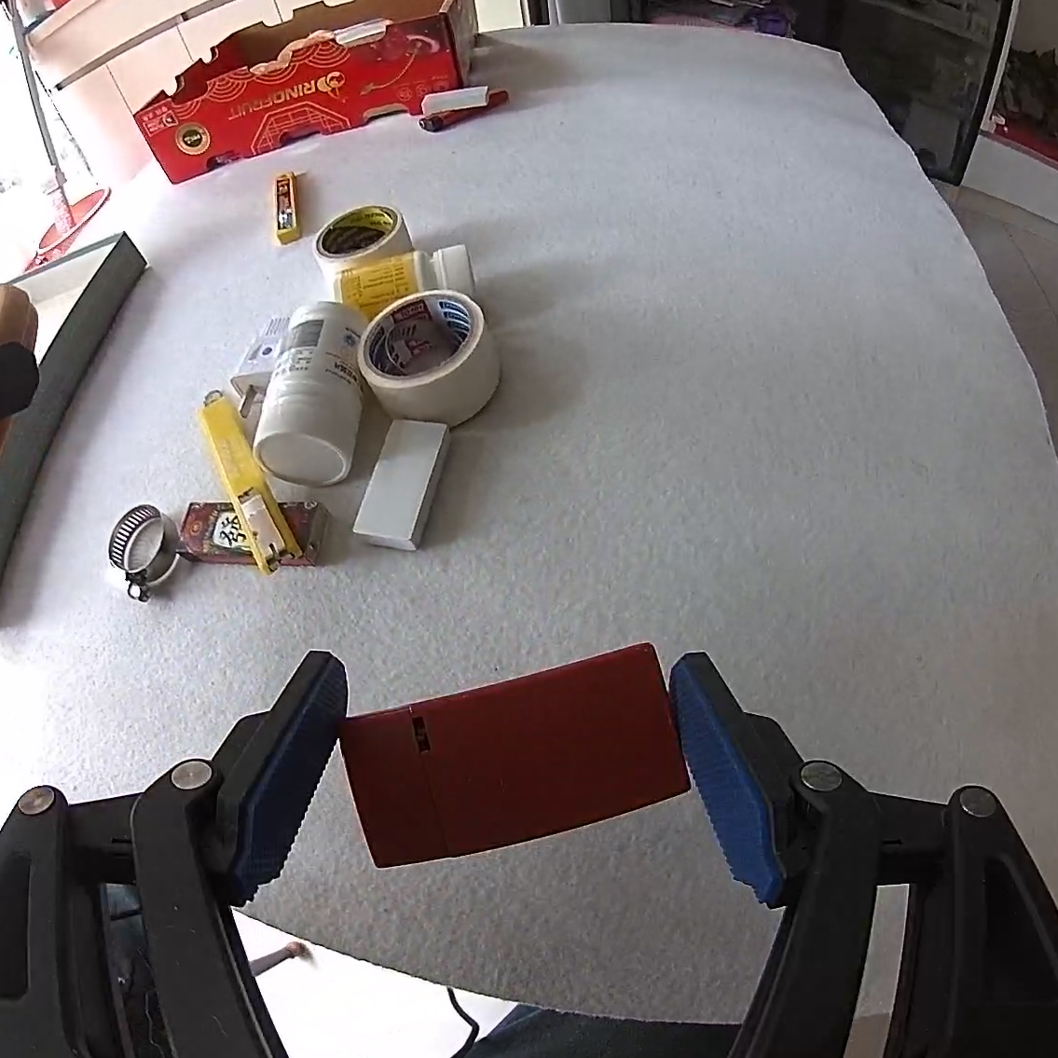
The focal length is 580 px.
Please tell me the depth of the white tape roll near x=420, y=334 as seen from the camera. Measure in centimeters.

23.8 cm

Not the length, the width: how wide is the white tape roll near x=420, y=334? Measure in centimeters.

4.9 cm

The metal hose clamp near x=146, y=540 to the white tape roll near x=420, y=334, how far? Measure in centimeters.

15.4 cm

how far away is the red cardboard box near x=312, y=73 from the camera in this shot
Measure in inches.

13.3 in

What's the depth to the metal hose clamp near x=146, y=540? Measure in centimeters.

22.2 cm

